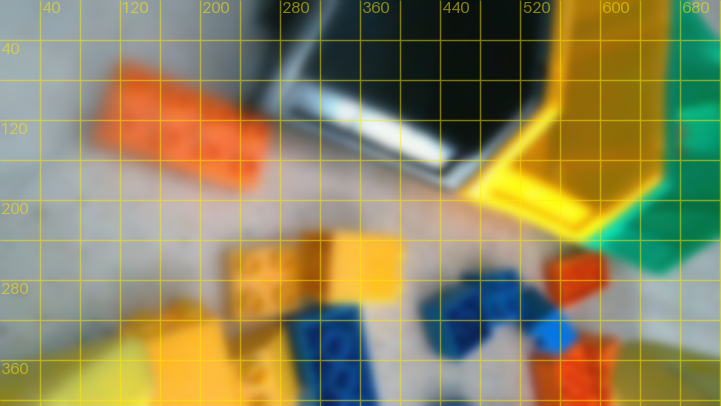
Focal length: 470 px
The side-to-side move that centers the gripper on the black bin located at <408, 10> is 0.6 inches to the right.
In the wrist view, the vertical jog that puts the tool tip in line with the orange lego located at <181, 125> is 0.5 inches up.
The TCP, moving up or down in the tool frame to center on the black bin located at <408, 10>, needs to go 1.6 inches up.
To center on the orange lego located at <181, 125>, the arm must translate left.
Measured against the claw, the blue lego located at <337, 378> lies left.
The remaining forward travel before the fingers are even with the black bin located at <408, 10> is 8.9 inches.
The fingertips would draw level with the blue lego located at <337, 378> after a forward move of 3.4 inches.
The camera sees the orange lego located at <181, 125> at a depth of 7.2 inches.
